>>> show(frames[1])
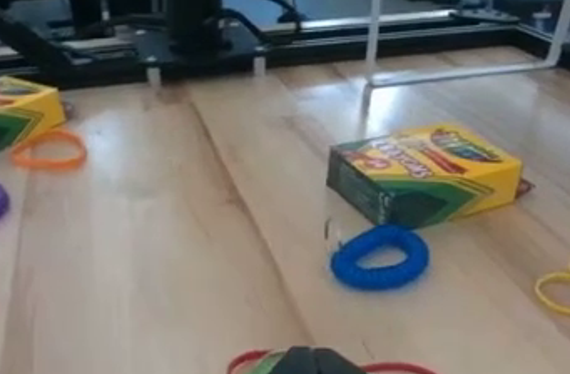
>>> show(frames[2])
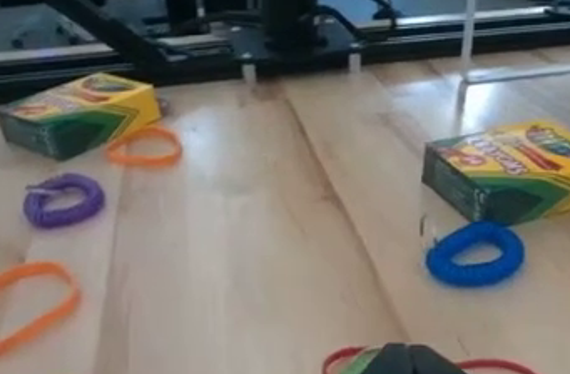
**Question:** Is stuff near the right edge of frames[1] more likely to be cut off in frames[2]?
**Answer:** yes

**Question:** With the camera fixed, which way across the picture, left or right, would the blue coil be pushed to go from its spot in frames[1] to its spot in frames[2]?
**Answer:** right

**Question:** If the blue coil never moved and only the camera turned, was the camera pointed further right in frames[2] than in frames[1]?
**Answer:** no

